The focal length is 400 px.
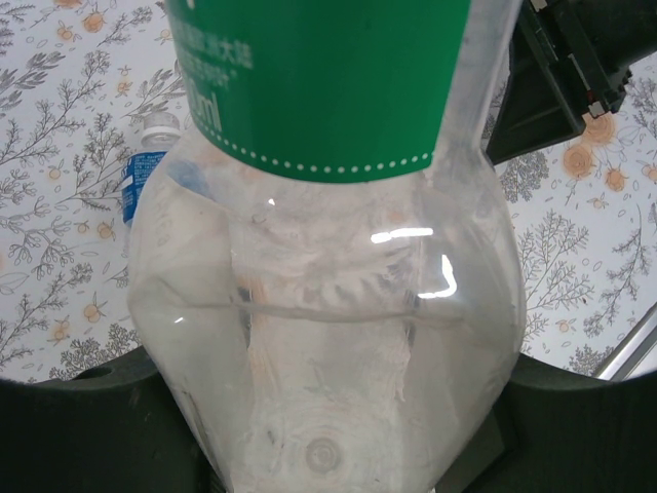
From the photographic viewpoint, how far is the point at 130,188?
0.946ft

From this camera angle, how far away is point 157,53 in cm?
36.6

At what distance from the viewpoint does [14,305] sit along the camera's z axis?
32.9cm

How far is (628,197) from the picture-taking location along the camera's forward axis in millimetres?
367

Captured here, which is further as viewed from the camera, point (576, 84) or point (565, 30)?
point (576, 84)

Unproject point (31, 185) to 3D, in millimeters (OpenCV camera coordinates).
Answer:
(-253, -53, 343)

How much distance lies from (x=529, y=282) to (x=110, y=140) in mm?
390

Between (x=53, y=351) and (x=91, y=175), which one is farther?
(x=91, y=175)

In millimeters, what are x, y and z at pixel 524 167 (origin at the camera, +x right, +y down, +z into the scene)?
(183, -73, 366)

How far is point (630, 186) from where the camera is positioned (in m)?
0.369

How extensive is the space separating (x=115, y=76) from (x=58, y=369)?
0.846ft

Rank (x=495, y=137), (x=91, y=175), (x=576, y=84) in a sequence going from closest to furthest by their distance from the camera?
(x=576, y=84) → (x=495, y=137) → (x=91, y=175)

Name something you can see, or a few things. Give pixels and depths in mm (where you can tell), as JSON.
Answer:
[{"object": "white cap", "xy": [160, 127], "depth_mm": 311}, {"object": "blue-label bottle", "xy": [142, 177], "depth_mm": 287}, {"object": "clear bottle", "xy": [329, 268]}]

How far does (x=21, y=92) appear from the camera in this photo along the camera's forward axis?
0.354m

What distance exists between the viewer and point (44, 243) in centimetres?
33.7

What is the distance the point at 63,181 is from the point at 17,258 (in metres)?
0.074

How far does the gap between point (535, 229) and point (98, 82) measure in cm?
41.5

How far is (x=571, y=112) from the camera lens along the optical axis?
0.903 ft
